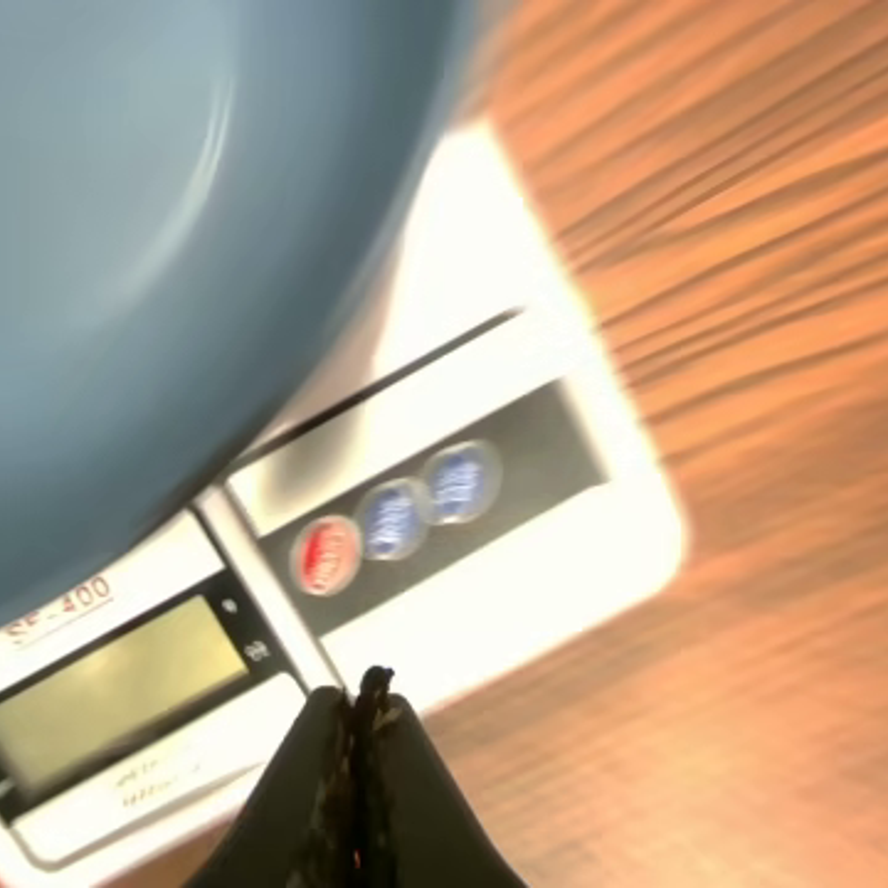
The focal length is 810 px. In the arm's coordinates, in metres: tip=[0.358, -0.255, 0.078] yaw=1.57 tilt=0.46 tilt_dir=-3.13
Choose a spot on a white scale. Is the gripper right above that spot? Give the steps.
White scale: pixel (440, 521)
Where the gripper would land: (366, 621)
Error right in the image ≈ 0.014 m
Error up in the image ≈ 0.020 m
Image right, in the arm's axes = (cos(yaw), sin(yaw)) = (cos(1.57), sin(1.57)) = (0.001, 1.000)
Image up, in the arm's axes = (-sin(yaw), cos(yaw)) = (-1.000, 0.001)
Move = error right × image right + error up × image up = 0.014 × (0.001, 1.000) + 0.020 × (-1.000, 0.001) = (-0.020, 0.014) m
Goal = tip + move = (0.358, -0.255) + (-0.020, 0.014) = (0.338, -0.241) m
Length of the move = √((-0.020)² + 0.014²) = 0.024 m
Lined up (within 0.02 m)? 0.024 ≥ 0.02, so no
